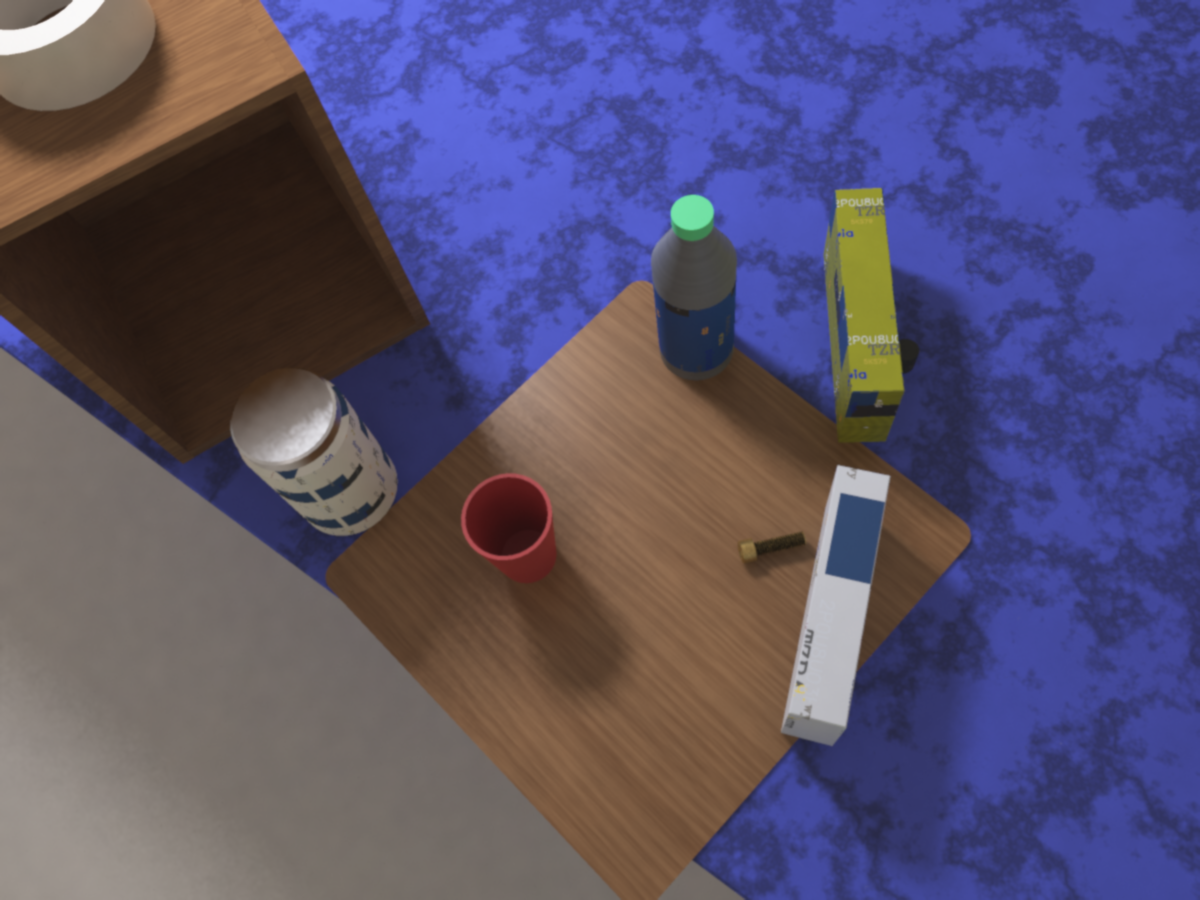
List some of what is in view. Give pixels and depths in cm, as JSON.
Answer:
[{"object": "jar", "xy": [314, 450], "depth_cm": 71.9}, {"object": "cup", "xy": [511, 526], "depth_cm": 82.2}]

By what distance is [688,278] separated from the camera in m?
0.746

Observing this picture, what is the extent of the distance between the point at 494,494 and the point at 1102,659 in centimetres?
47.1

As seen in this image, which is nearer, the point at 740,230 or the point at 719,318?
the point at 719,318

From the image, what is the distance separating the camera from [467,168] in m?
1.001

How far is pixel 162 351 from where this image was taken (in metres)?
0.937

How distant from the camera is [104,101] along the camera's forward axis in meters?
0.654

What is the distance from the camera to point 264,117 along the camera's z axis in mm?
1017

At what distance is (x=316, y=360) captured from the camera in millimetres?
916

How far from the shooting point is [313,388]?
73.8cm

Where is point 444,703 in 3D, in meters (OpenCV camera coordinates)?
(-0.121, 0.197, 0.787)

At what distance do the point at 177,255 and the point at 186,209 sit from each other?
5.5 centimetres

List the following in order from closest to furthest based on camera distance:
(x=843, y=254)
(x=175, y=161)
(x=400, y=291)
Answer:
(x=843, y=254), (x=400, y=291), (x=175, y=161)

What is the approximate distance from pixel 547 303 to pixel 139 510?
1323mm

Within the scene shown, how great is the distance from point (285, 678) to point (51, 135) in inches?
50.60

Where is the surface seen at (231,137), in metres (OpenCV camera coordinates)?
(-0.370, -0.314, 1.014)

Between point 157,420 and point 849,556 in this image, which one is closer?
point 849,556

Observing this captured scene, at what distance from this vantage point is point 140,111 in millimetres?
647
